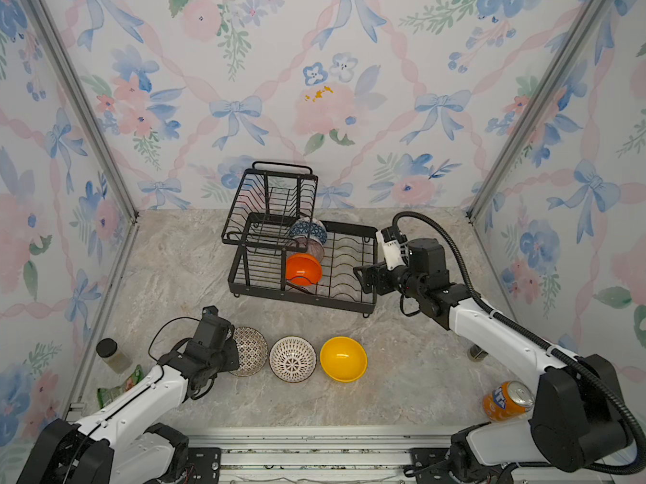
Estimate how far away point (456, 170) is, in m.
1.14
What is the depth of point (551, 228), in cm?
92.2
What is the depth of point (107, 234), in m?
1.12
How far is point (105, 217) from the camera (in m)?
1.10
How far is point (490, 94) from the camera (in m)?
0.95
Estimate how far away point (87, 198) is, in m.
1.01
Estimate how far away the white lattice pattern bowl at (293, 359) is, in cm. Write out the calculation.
Edge pixels: (293, 335), (293, 383)
Real span ~ 11.2 cm
Apparent span = 383 - 335 = 48 px
Focal length ~ 360 px
Depth = focal length * real span / apparent span = 360 * 11.2 / 48 = 84.0 cm
